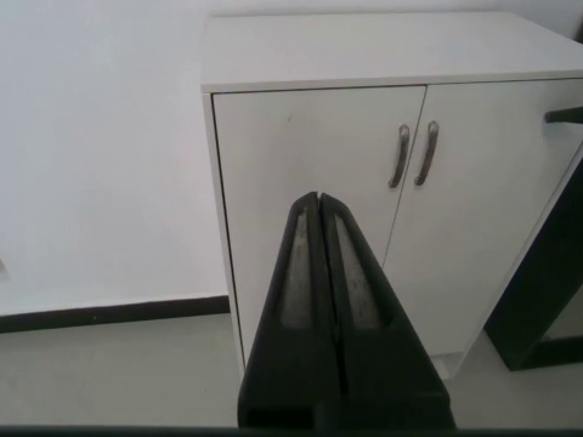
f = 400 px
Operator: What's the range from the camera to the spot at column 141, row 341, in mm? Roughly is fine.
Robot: 946 mm
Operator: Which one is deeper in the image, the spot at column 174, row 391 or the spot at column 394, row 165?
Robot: The spot at column 174, row 391
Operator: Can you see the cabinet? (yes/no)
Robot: Yes
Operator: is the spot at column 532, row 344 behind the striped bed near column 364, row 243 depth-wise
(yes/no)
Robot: Striped bed not visible
